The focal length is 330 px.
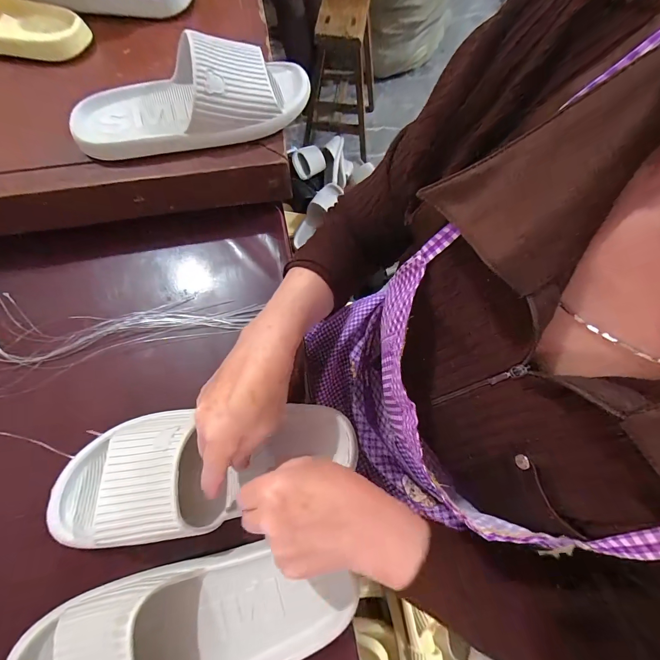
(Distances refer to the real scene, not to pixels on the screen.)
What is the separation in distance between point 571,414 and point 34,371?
1.679ft

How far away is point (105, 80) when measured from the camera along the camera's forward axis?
471 millimetres

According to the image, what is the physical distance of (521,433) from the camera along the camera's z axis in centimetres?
21.3

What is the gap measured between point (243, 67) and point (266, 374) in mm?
351

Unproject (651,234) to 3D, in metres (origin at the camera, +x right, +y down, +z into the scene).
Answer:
(0.131, -0.039, 0.132)

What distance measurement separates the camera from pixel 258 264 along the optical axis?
45.7 centimetres

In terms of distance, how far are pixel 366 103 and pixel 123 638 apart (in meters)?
1.94

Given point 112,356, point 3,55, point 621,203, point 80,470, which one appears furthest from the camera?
point 3,55

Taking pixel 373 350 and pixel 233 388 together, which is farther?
pixel 373 350

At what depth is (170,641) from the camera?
281 millimetres

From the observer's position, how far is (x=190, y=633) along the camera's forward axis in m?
0.30

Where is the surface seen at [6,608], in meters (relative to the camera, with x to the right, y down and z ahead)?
(-0.316, 0.272, 0.335)

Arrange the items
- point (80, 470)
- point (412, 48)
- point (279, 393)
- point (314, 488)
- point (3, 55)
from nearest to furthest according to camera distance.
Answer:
point (314, 488) < point (279, 393) < point (80, 470) < point (3, 55) < point (412, 48)

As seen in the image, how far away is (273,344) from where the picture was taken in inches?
11.00

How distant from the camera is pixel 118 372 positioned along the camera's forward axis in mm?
380

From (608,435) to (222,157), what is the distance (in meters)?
0.44

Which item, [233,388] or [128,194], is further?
[128,194]

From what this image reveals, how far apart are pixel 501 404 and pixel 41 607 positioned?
470mm

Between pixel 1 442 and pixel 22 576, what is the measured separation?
0.14 meters

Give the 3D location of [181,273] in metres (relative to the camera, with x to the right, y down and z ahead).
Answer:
(-0.201, -0.076, 0.450)

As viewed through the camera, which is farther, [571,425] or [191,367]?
[191,367]

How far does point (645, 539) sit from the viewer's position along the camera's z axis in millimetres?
163

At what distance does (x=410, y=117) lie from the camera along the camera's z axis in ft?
5.73
